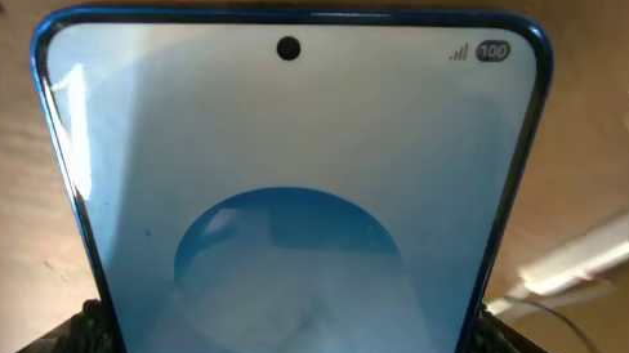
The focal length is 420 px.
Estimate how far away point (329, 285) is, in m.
0.080
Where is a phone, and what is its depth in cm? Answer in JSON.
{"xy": [293, 142], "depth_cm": 6.6}
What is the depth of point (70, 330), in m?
0.075
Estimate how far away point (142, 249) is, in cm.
7.7
